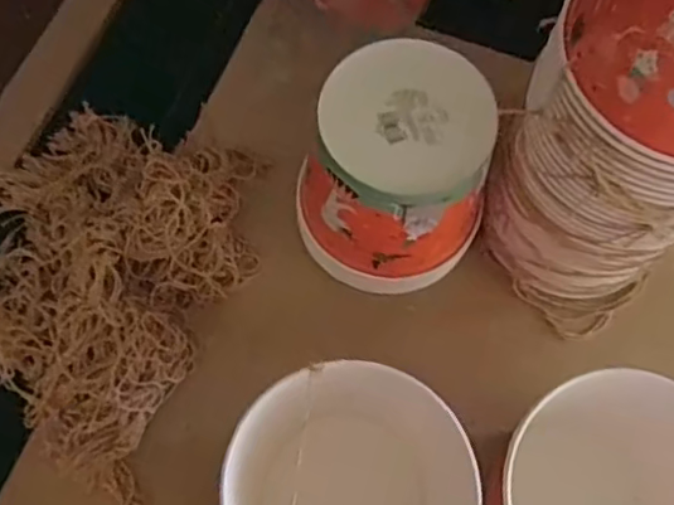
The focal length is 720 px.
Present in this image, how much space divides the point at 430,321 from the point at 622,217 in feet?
0.861

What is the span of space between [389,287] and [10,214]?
35.0 cm

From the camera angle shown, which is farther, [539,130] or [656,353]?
[656,353]

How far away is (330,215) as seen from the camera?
1.845 ft

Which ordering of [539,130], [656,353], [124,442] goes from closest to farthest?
1. [539,130]
2. [124,442]
3. [656,353]

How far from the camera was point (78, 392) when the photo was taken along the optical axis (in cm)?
57.8

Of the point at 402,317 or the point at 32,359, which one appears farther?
the point at 402,317

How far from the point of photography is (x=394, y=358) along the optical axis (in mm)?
712

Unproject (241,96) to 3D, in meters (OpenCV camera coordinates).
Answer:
(-0.094, -0.153, 0.700)

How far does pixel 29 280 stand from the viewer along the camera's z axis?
603 mm

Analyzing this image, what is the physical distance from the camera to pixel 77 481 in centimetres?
57.3

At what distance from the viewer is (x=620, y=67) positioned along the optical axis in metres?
0.393

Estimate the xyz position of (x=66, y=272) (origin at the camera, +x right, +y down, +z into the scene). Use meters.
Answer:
(-0.220, 0.016, 0.579)

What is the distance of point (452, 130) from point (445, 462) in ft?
0.859

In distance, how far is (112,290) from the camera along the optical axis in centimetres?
56.8

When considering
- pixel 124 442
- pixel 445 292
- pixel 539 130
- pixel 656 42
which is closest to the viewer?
pixel 656 42

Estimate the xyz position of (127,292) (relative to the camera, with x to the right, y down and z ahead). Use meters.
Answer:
(-0.171, 0.033, 0.582)

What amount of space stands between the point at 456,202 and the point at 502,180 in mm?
73

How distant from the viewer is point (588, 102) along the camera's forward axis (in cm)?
42.7

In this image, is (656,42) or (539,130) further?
(539,130)

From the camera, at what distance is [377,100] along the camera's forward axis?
528 millimetres

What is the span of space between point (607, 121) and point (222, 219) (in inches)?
13.19

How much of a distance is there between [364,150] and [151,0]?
1.161 ft
